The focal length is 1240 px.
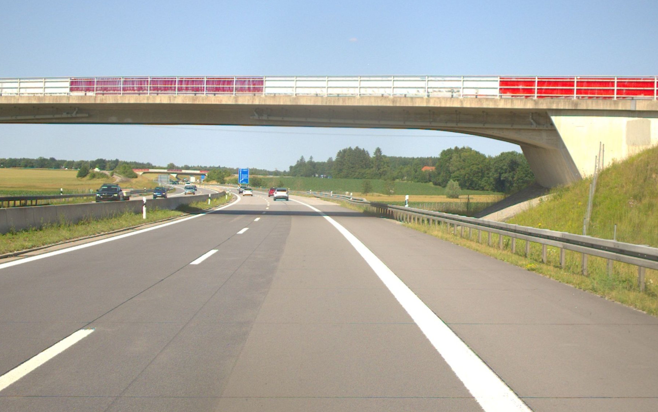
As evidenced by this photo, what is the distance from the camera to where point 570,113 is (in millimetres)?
58719

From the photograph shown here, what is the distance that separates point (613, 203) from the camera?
49.7 m

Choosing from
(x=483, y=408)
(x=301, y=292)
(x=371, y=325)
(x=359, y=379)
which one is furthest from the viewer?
(x=301, y=292)

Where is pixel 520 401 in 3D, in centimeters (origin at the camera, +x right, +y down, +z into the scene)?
(143, 145, 927)

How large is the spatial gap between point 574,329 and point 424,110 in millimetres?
51526

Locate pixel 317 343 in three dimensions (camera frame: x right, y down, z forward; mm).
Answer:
(-113, 1347, 12354)

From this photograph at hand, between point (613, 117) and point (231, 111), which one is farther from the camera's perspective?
point (231, 111)

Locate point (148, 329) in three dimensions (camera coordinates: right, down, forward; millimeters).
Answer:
(-1948, 1328, 13449)

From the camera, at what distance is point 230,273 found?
22.2m

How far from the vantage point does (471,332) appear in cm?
1327

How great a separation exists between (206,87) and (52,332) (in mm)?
57550

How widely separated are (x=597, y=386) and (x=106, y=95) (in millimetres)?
65657

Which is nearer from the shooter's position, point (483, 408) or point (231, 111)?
point (483, 408)

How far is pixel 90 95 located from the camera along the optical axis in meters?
73.7

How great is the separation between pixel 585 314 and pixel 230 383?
6.85m

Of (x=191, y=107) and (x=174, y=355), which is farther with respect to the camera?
(x=191, y=107)

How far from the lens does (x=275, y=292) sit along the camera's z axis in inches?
732

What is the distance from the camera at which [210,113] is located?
2833 inches

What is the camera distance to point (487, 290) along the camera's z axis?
19.0 m

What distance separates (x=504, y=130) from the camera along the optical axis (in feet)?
205

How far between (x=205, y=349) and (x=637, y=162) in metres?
43.5

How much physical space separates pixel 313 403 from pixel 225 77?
61.2 metres

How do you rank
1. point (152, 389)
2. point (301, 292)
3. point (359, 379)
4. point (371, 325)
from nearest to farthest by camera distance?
point (152, 389)
point (359, 379)
point (371, 325)
point (301, 292)
